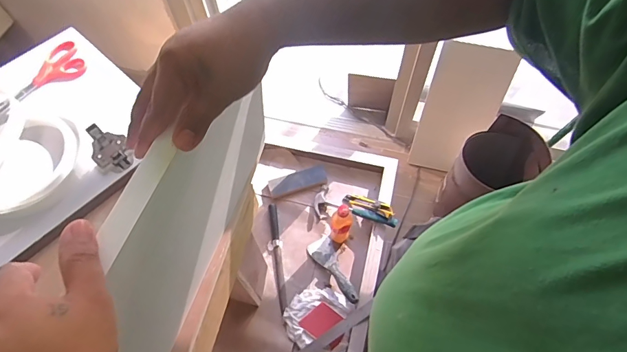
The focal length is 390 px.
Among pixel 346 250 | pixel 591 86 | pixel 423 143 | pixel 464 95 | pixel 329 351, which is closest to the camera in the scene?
pixel 591 86

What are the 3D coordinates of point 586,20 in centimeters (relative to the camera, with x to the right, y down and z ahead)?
(17.3, -9.9, 24.9)

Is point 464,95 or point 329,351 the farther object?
point 464,95

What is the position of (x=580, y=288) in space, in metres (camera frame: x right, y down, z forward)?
(0.131, 0.055, 0.193)

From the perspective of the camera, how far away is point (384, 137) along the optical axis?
1659mm

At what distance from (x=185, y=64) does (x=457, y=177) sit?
1.104 m

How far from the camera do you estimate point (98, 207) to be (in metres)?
0.571

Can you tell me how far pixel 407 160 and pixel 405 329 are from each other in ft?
4.324

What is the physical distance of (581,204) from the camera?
20.9 centimetres

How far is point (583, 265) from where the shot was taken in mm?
194

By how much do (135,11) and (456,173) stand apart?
4.169 feet

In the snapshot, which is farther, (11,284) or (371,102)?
(371,102)

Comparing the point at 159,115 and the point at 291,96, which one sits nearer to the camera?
the point at 159,115

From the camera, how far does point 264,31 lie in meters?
0.299

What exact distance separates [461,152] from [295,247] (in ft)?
1.945

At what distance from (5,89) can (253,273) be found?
0.578m

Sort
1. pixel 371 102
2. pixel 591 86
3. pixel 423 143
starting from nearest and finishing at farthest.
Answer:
pixel 591 86, pixel 423 143, pixel 371 102

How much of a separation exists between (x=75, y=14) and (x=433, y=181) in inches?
60.31

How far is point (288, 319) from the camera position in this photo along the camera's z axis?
0.995 meters

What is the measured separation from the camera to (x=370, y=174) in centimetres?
117.8

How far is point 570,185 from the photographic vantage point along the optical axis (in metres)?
0.224

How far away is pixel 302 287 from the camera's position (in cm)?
104.3

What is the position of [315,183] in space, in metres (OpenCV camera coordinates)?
(0.005, 0.022, 1.179)
